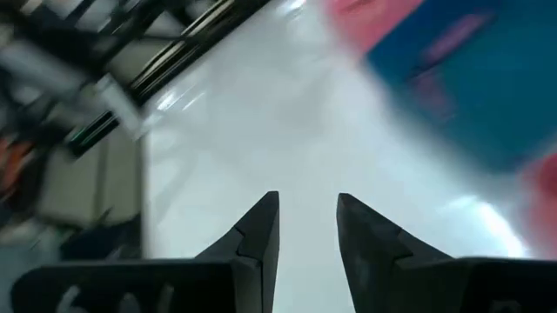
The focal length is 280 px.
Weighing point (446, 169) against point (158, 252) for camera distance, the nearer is point (446, 169).
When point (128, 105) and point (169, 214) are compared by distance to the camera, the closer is point (169, 214).
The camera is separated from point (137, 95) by 71.4 cm.
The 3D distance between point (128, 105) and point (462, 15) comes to 65.9 cm.
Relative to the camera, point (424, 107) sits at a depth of 35.1 cm.
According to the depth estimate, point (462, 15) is 34.9 cm from the camera.
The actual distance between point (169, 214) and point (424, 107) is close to 44.0 cm.
